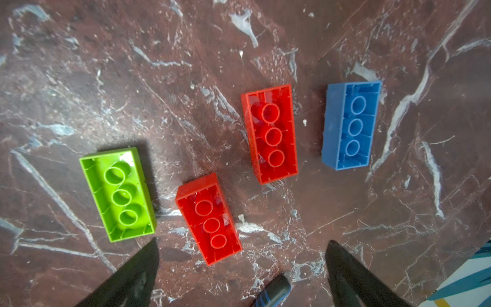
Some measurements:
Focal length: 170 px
<question>If the end effector should aim straight at the blue brick at (352, 99), what in-plane move is needed (centimetres)? Number only. Count right and down as positive.</question>
<answer>+8.4, -6.1</answer>
<question>Quick one: lateral offset from the jaws to the red lego brick at (200, 199) (centimetres)? Number only. Positive means right.</question>
<answer>-3.2</answer>
<question>The red lego brick at (200, 199): still ahead of the fingertips after they advance 8 cm in the direction they face?</question>
<answer>No.</answer>
<question>Along the approach axis only, how far from the fingertips to the blue brick at (352, 99) (centimetres)? Number only.</question>
<answer>7.3</answer>
